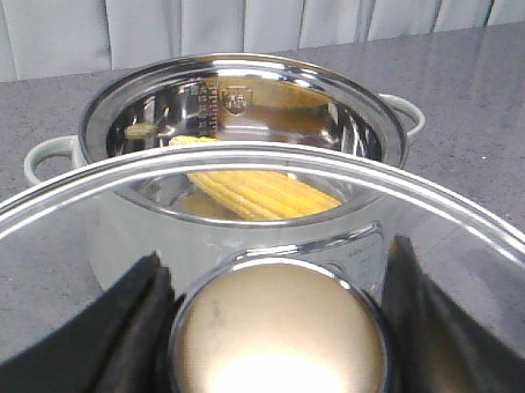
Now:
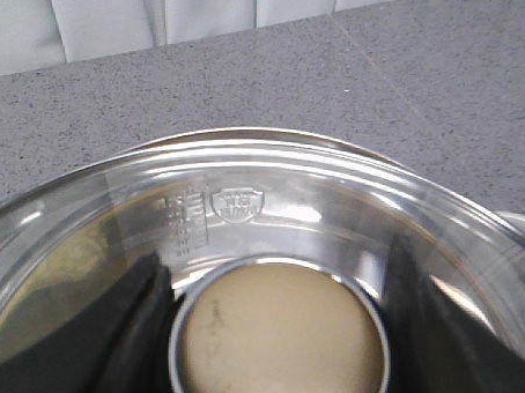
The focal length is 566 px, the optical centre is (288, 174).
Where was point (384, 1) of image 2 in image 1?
[335, 43]
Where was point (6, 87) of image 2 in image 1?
[71, 79]
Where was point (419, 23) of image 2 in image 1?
[358, 56]
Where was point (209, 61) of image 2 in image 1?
hidden
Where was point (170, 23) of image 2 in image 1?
[184, 46]
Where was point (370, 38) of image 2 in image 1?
[324, 63]
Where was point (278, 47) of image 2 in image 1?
hidden
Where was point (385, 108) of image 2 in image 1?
hidden
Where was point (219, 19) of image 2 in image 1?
[217, 46]
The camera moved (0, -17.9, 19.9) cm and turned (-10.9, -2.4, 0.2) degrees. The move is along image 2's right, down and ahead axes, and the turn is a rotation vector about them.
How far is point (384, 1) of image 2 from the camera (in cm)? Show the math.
Match in image 1: (335, 43)
Lens distortion: small
Without the rotation = (335, 43) rotated by (10.9, 2.4, -0.2) degrees = (362, -78)
Shift in y = -78 - 1 = -79 px
Pixels from centre = -78 - 174 = -252 px
Depth = (focal length * move down - pixels from centre * move ahead) / shift = (566 * (-17.9) - (-252) * 19.9) / (-79) = (-10131.4 - (-5014.8)) / (-79) = -5116.6 / (-79) = 64.8 cm
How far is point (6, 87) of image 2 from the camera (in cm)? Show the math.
Match in image 1: (71, 79)
Lens distortion: small
Without the rotation = (71, 79) rotated by (10.9, 2.4, -0.2) degrees = (87, -34)
Shift in y = -34 - 87 = -121 px
Pixels from centre = -34 - 174 = -208 px
Depth = (focal length * move down - pixels from centre * move ahead) / shift = (566 * (-17.9) - (-208) * 19.9) / (-121) = (-10131.4 - (-4139.2)) / (-121) = -5992.2 / (-121) = 49.5 cm
